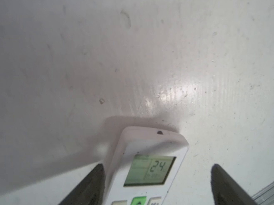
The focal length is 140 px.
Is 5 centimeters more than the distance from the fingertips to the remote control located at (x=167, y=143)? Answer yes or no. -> yes
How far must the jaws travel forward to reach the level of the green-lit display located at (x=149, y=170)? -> approx. 0.7 centimeters
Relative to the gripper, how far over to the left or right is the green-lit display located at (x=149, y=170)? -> left: 0.3 centimeters
